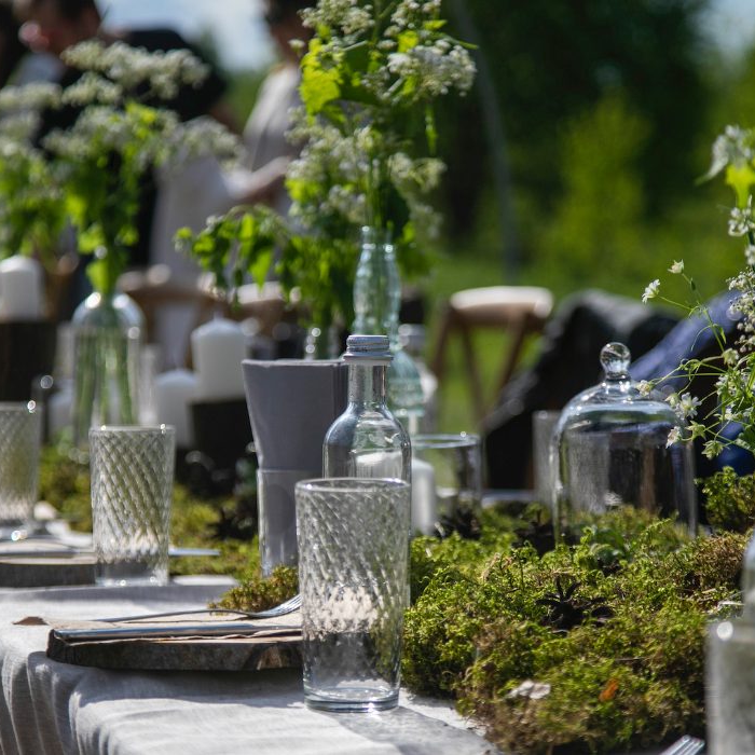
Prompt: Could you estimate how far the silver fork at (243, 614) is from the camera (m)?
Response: 1.23 m

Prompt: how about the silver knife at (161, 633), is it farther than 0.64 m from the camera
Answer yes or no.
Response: Yes

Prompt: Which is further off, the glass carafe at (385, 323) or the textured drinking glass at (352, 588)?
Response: The glass carafe

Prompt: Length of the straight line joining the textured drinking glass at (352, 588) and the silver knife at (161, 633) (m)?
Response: 0.15 m

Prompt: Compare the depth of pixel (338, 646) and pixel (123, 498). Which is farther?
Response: Pixel (123, 498)

